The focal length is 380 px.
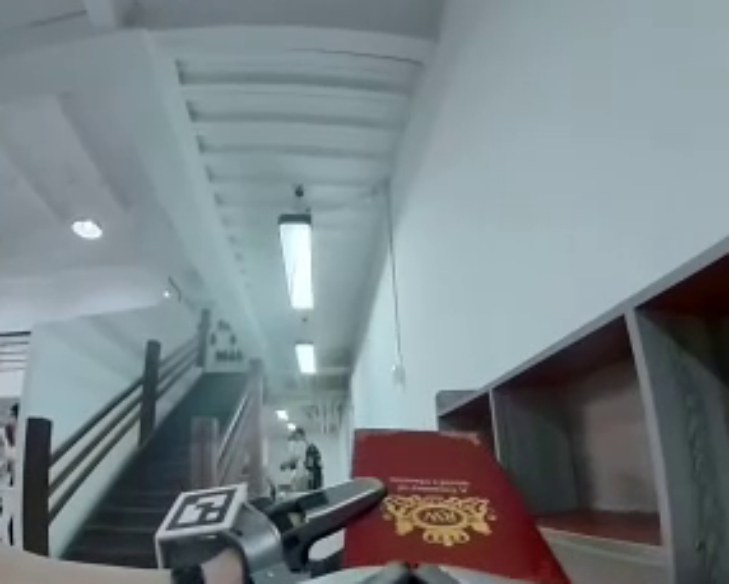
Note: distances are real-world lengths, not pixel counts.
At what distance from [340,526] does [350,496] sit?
2.7 cm

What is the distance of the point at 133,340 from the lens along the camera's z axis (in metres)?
4.852

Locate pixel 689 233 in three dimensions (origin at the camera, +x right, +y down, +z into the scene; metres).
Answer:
(0.379, -0.090, 0.375)

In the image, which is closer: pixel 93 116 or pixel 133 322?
pixel 93 116

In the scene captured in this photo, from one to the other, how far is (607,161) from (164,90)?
6.184ft

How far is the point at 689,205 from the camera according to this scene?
1.235 ft

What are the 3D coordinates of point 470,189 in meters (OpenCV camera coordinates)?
(0.307, -0.311, 1.137)

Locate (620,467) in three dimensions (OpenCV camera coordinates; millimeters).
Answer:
(353, 229, 419)

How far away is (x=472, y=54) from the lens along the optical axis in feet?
3.719

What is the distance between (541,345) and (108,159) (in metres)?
3.506

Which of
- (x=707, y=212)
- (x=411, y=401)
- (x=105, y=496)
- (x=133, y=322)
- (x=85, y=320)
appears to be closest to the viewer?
(x=707, y=212)

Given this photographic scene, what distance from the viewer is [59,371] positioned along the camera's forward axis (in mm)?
3278

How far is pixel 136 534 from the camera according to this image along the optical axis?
115.99 inches

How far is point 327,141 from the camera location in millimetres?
2276

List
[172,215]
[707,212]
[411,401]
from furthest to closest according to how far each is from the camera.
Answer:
1. [172,215]
2. [411,401]
3. [707,212]

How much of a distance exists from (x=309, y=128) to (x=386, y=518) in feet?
7.305

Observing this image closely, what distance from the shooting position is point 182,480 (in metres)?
3.675

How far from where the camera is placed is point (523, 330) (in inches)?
30.76

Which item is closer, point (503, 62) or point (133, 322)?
point (503, 62)

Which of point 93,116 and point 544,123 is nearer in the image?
point 544,123

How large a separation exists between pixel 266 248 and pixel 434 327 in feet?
7.194

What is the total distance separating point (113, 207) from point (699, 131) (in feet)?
13.723

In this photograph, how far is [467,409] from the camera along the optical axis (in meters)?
0.750
